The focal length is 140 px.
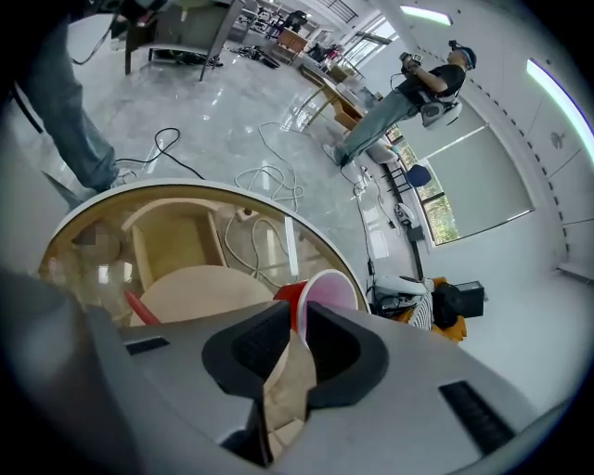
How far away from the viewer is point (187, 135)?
0.561 metres

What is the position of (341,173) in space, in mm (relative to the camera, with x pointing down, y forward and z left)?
(-594, 1328, -429)

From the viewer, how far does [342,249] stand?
985mm

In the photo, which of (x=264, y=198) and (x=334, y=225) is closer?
(x=264, y=198)

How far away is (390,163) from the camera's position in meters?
2.598

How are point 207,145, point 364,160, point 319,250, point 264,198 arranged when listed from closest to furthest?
point 264,198 → point 319,250 → point 207,145 → point 364,160

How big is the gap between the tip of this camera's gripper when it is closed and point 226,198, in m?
0.147

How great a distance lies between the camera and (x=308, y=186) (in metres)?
0.971

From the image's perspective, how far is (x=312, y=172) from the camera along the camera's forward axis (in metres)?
1.053

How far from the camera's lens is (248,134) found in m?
0.800

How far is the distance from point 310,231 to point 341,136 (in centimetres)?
213.2

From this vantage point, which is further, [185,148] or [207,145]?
[207,145]

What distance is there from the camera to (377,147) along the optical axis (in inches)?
82.92

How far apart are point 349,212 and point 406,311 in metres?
0.914

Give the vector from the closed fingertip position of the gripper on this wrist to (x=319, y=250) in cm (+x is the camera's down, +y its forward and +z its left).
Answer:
(-2.4, 13.1, -4.3)

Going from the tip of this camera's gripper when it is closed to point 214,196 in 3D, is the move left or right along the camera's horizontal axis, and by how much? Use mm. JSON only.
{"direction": "left", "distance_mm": 100}

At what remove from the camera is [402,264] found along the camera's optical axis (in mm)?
1673

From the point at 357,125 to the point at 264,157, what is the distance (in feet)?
2.878

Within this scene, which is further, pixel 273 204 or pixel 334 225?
pixel 334 225

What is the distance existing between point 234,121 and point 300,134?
608 mm

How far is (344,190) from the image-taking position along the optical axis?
49.71 inches

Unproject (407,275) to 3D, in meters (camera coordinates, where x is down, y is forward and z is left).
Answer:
(0.623, 1.737, -1.616)

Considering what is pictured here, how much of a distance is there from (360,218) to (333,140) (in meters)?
1.054

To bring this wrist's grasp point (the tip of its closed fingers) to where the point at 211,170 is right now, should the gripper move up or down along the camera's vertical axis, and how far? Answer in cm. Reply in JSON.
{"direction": "up", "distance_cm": 36.3}

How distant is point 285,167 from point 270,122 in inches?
19.04

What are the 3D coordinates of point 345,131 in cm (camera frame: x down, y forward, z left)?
(-168.7, 198.3, -78.4)

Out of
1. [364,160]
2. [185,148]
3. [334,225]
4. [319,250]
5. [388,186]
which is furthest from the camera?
[388,186]
